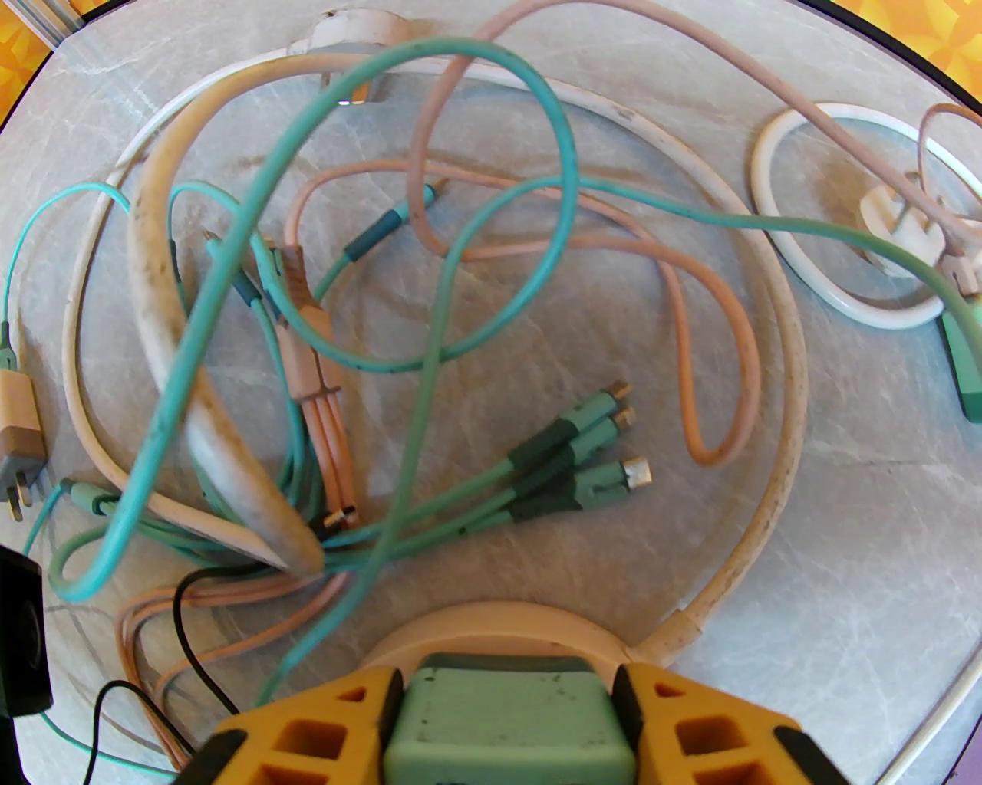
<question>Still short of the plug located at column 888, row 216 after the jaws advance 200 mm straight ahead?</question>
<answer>no</answer>
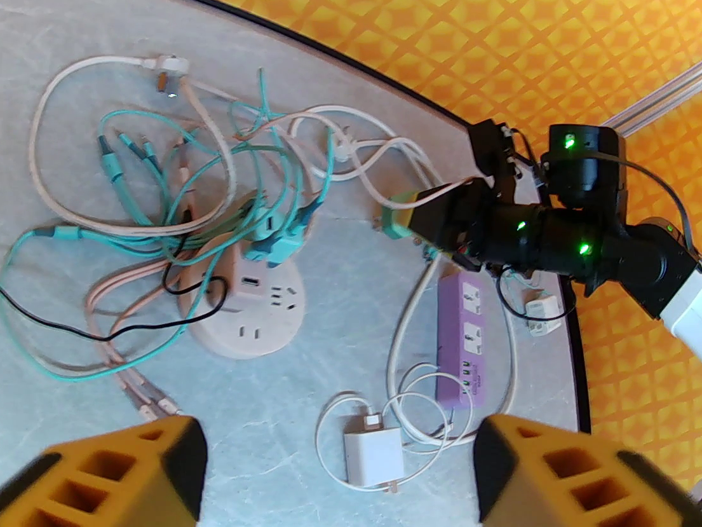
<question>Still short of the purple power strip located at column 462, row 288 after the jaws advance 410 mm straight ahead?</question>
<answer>no</answer>
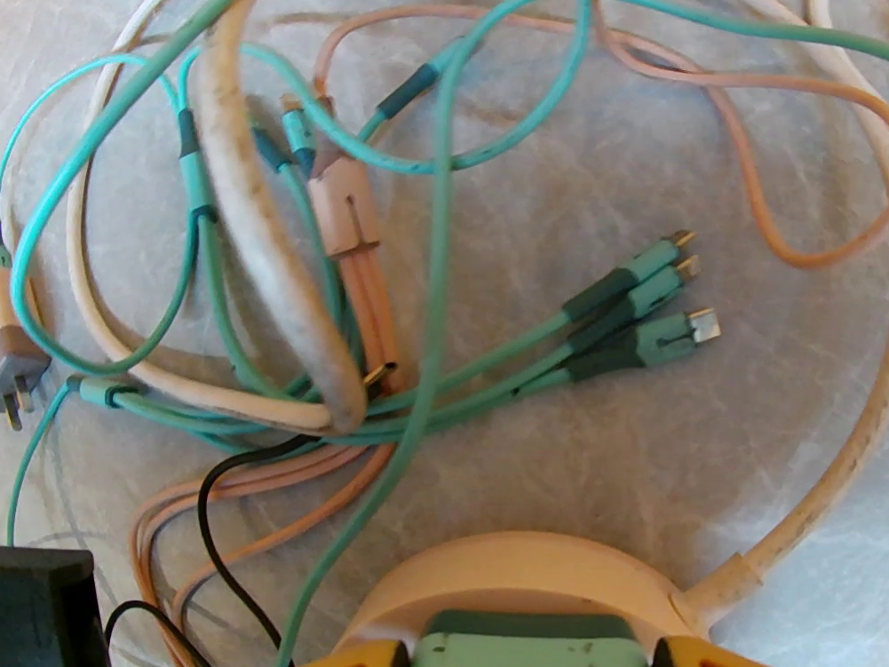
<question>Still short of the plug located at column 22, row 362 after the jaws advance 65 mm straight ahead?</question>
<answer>yes</answer>
